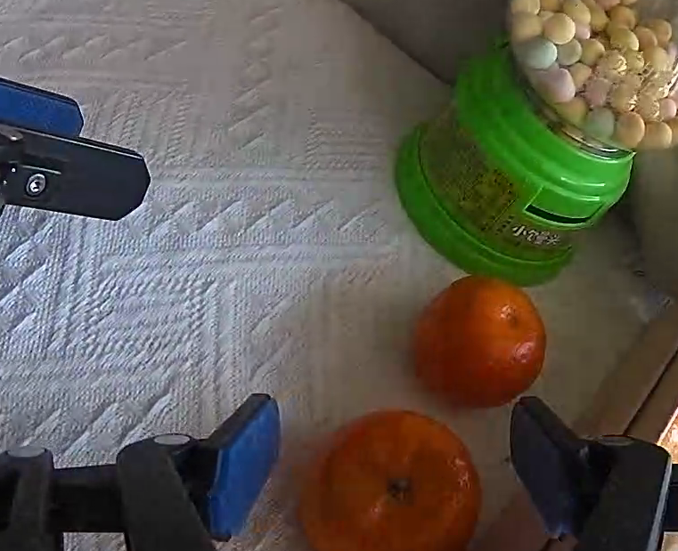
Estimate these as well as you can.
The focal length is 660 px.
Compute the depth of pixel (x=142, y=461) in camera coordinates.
Approx. 8.9 centimeters.
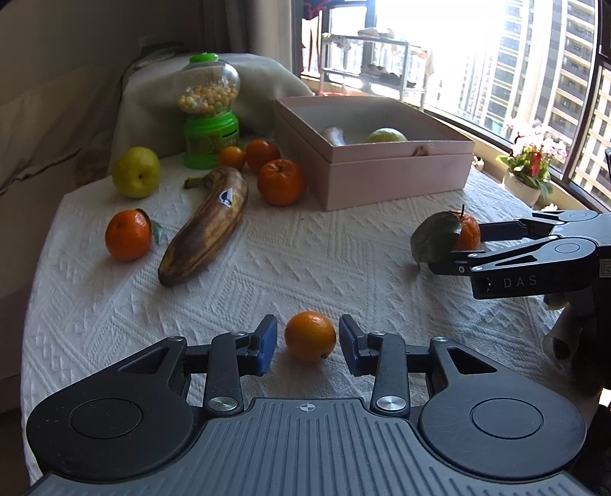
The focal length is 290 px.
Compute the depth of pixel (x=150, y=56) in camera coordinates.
Approx. 58.5 centimeters.
